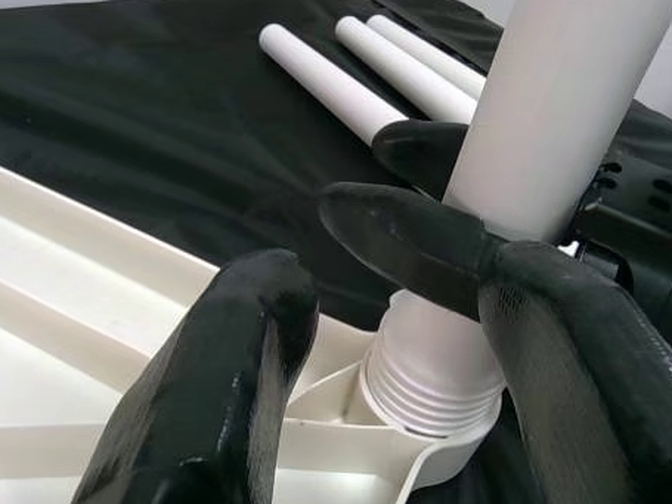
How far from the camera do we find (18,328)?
23.0 cm

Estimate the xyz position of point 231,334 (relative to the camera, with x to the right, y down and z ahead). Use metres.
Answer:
(-0.012, 0.010, 0.070)

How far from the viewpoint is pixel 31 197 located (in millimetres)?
266

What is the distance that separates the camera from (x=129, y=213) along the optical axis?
1.031 ft

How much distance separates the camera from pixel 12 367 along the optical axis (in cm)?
21.9

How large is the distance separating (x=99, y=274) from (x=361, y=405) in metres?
0.126

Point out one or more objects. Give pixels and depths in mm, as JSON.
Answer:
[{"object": "threaded socket", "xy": [433, 385], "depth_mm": 183}]

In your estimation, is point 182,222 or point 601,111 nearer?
point 601,111

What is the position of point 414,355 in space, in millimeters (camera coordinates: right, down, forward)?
(24, 31, 181)

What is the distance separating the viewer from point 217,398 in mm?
61

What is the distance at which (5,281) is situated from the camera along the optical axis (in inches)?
9.23

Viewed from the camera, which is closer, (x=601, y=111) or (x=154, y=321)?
(x=601, y=111)

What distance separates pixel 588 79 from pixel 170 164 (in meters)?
0.272

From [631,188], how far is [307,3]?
20.63 inches

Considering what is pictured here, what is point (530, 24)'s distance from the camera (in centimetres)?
13.3

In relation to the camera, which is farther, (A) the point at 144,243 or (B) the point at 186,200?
(B) the point at 186,200

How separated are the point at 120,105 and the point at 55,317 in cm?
20.8

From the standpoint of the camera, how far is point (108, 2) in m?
0.514
